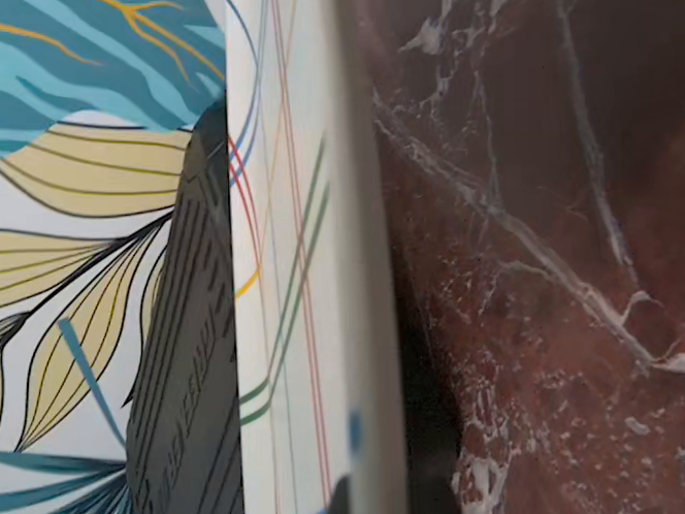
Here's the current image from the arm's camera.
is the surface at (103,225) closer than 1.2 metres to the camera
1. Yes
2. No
1
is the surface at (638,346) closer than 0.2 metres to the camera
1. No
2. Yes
1
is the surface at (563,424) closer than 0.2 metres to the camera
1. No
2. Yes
1
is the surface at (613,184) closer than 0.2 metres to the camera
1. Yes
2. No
2
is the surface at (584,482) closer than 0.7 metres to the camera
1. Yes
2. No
1
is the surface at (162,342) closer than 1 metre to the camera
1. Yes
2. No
1
